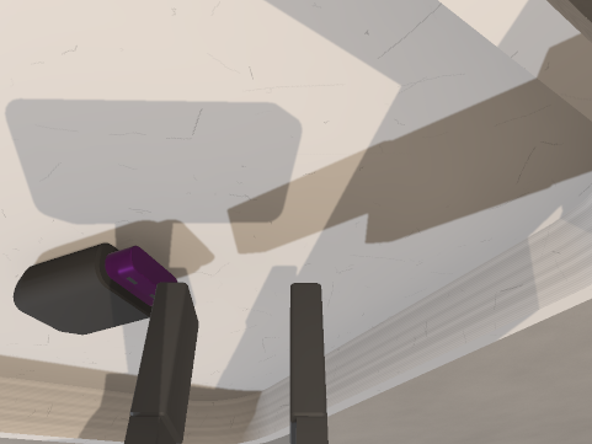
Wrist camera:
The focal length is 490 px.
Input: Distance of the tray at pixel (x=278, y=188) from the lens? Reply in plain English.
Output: The tray at pixel (x=278, y=188) appears at a camera distance of 0.124 m.
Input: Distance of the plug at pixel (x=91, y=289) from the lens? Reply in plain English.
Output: The plug at pixel (x=91, y=289) appears at a camera distance of 0.129 m.
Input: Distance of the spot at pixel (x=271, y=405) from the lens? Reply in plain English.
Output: The spot at pixel (x=271, y=405) appears at a camera distance of 0.235 m.
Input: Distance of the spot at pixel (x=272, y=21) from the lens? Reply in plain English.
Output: The spot at pixel (x=272, y=21) appears at a camera distance of 0.088 m.
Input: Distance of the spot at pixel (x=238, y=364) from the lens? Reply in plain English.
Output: The spot at pixel (x=238, y=364) appears at a camera distance of 0.214 m.
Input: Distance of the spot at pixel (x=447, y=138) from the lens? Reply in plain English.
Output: The spot at pixel (x=447, y=138) appears at a camera distance of 0.114 m.
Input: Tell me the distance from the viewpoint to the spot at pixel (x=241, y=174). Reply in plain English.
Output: From the viewpoint of this photo, the spot at pixel (x=241, y=174) is 0.118 m away.
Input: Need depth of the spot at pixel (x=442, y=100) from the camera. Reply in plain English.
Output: The camera is separated from the spot at pixel (x=442, y=100) by 0.105 m.
